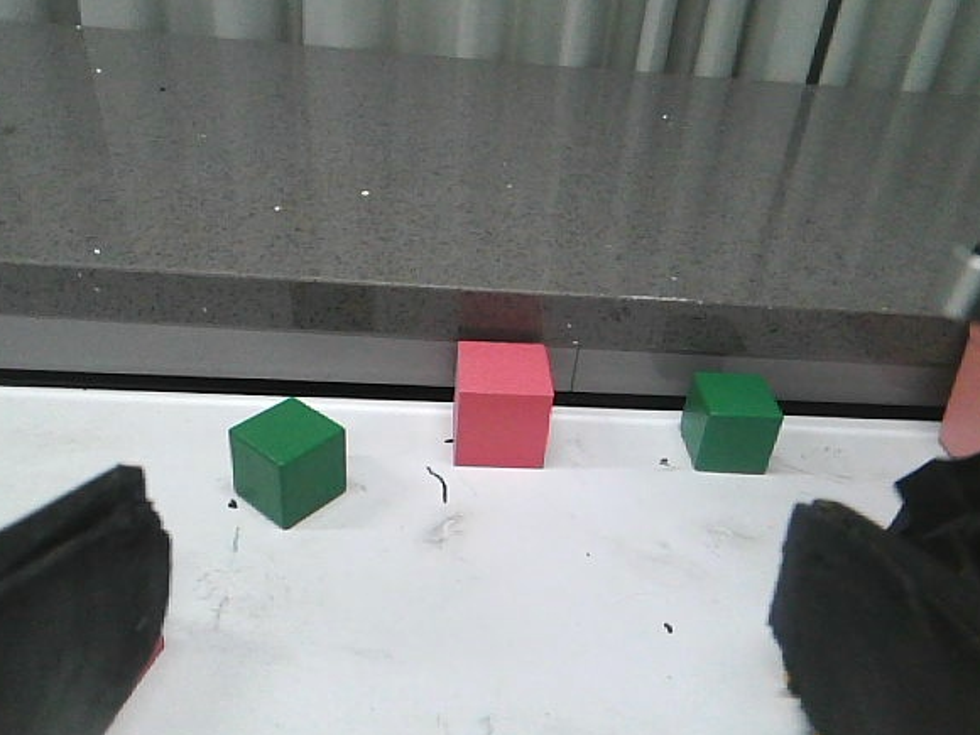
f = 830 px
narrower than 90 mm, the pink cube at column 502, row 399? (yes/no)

yes

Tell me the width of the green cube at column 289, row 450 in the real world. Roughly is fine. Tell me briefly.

About 73 mm, judging by the image.

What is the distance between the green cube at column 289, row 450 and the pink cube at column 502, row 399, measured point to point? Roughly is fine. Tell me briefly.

~130 mm

